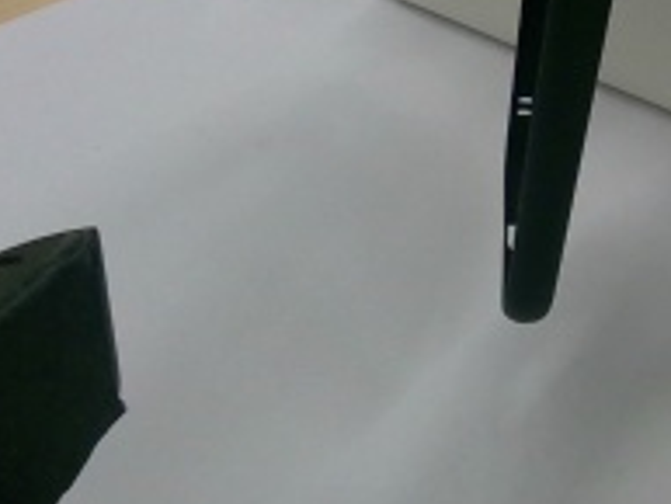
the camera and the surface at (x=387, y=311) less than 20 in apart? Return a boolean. True
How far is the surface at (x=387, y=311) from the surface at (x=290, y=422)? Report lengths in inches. 2.0
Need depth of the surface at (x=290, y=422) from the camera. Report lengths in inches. 8.9
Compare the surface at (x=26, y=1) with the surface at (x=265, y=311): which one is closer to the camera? surface at (x=265, y=311)
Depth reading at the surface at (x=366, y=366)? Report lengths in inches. 9.4
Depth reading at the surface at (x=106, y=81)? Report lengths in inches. 13.9
